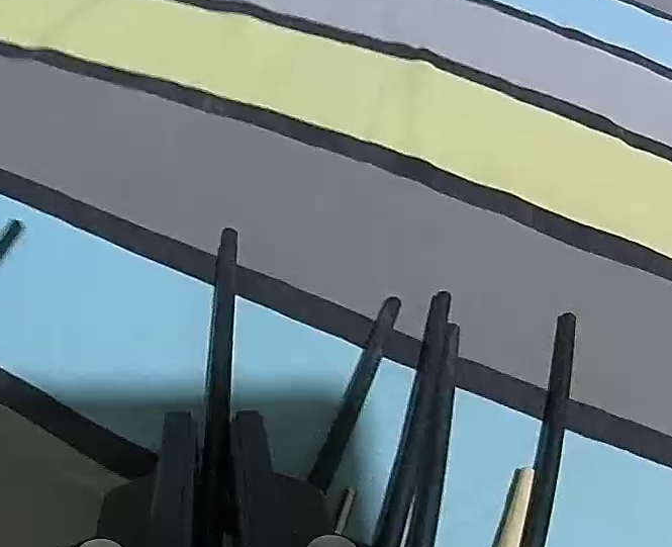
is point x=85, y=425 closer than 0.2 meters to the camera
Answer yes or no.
yes
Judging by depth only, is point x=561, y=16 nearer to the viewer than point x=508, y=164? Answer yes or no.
no
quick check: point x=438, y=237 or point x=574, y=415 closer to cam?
point x=574, y=415
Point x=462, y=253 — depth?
0.160 meters
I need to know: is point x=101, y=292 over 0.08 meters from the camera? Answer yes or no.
yes
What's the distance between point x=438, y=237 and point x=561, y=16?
0.134 meters
